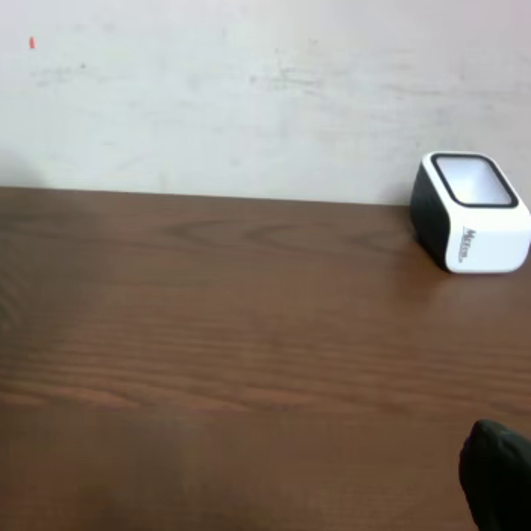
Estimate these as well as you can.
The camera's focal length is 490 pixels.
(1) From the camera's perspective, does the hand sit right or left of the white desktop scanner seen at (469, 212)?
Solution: left
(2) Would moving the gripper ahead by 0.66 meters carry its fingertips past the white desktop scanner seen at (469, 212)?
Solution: Yes.
